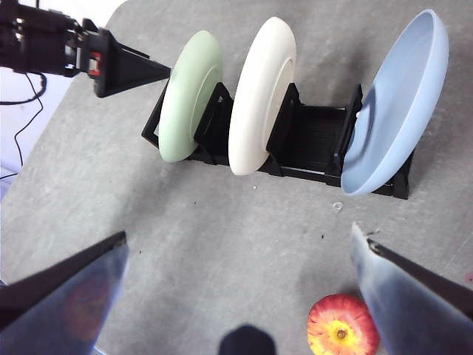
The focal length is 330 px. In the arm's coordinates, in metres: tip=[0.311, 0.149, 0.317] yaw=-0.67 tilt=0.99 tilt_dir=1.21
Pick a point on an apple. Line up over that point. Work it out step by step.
Apple: at (341, 325)
Spot straight below the gripper: (343, 326)
Offset right in the picture ≈ -0.001 m
Offset up in the picture ≈ 0.002 m
Picture right, in the arm's axes = (cos(yaw), sin(yaw)) = (cos(-0.67), sin(-0.67)) = (0.784, -0.621)
Picture up, in the arm's axes = (-sin(yaw), cos(yaw)) = (0.621, 0.784)
Move = offset right * picture right + offset up * picture up = -0.001 * (0.784, -0.621) + 0.002 * (0.621, 0.784) = (0.000, 0.002) m
Goal = tip + move = (0.311, 0.149) + (0.000, 0.002) = (0.311, 0.151) m
Length of the move = sqrt(0.000^2 + 0.002^2) = 0.002 m
Lined up already (within 0.02 m)? 0.002 < 0.02, so yes
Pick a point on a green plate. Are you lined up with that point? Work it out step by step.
Green plate: at (196, 74)
Spot straight below the gripper: (343, 326)
Offset right in the picture ≈ -0.129 m
Offset up in the picture ≈ 0.297 m
Picture right, in the arm's axes = (cos(yaw), sin(yaw)) = (cos(-0.67), sin(-0.67)) = (0.784, -0.621)
Picture up, in the arm's axes = (-sin(yaw), cos(yaw)) = (0.621, 0.784)
Move = offset right * picture right + offset up * picture up = -0.129 * (0.784, -0.621) + 0.297 * (0.621, 0.784) = (0.083, 0.313) m
Goal = tip + move = (0.311, 0.149) + (0.083, 0.313) = (0.394, 0.462) m
Length of the move = sqrt(0.083^2 + 0.313^2) = 0.324 m
Lined up (within 0.02 m)? 0.324 >= 0.02, so no
